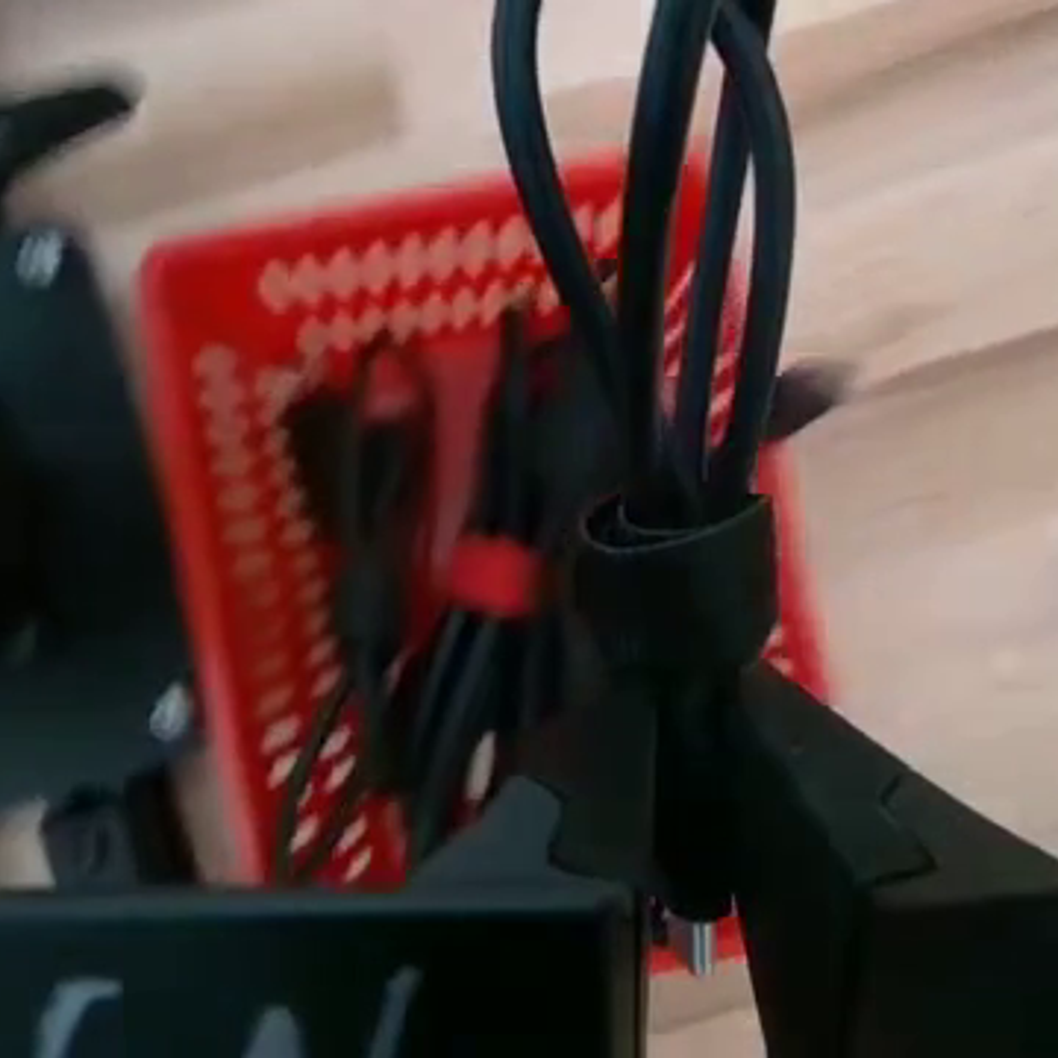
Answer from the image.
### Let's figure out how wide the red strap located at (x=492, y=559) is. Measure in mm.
19 millimetres.

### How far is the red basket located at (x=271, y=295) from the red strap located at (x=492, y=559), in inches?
3 inches.

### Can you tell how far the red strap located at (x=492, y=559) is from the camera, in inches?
8 inches.

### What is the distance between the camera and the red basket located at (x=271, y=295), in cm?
19 centimetres.

